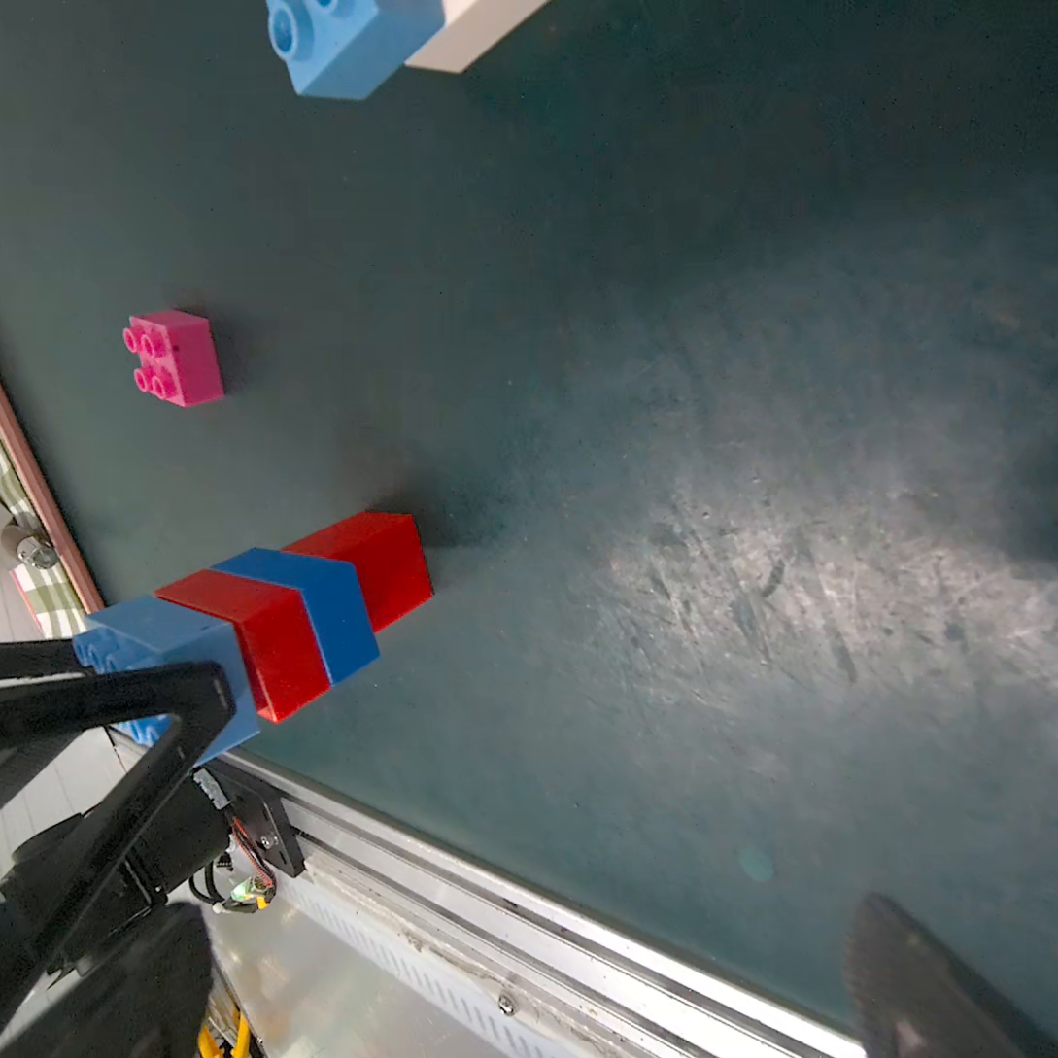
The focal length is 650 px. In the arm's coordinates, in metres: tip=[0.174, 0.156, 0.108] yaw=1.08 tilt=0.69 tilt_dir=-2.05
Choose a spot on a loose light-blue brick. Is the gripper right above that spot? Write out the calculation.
Loose light-blue brick: pixel (344, 41)
Where the gripper would land: (772, 635)
Error right in the picture ≈ -0.093 m
Error up in the picture ≈ 0.118 m
Picture right, in the arm's axes = (cos(yaw), sin(yaw)) = (cos(1.08), sin(1.08)) = (0.471, 0.882)
Picture up, in the arm's axes = (-sin(yaw), cos(yaw)) = (-0.882, 0.471)
Move = error right × picture right + error up × picture up = -0.093 × (0.471, 0.882) + 0.118 × (-0.882, 0.471) = (-0.148, -0.026) m
Goal = tip + move = (0.174, 0.156) + (-0.148, -0.026) = (0.026, 0.130) m
Length of the move = √((-0.148)² + (-0.026)²) = 0.150 m
Lined up (within 0.02 m)? 0.150 ≥ 0.02, so no
